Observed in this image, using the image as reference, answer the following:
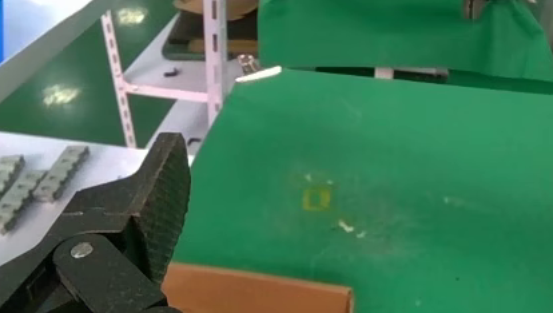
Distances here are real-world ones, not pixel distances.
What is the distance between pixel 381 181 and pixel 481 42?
780 mm

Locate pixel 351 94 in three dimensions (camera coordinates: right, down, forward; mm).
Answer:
(113, -93, 852)

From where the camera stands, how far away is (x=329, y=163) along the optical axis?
72.7 cm

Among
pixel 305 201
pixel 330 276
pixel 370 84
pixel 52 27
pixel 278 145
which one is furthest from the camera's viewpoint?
pixel 370 84

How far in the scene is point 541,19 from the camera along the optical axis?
186.4cm

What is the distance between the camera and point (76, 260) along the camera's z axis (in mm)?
107

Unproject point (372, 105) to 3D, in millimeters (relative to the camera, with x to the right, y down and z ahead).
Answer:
(139, -75, 830)

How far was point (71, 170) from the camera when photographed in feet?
2.967

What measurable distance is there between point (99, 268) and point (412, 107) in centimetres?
75.6

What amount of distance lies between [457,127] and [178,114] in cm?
152.2

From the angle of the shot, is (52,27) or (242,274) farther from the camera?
(242,274)

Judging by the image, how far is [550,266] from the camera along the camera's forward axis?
58.8 centimetres

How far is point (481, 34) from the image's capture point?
131.3cm

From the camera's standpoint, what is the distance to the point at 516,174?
70.4 cm

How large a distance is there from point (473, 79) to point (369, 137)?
0.727 metres

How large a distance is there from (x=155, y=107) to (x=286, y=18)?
99.5 centimetres

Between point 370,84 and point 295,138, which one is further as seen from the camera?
point 370,84

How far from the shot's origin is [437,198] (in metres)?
0.672

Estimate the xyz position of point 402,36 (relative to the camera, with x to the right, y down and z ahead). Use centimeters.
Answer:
(30.5, -28.8, 136.1)

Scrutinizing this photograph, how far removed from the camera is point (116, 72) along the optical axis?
179.8cm

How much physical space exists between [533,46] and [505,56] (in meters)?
0.068

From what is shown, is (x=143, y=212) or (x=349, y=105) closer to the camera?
(x=143, y=212)

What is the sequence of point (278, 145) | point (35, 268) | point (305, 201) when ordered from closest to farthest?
point (35, 268)
point (305, 201)
point (278, 145)
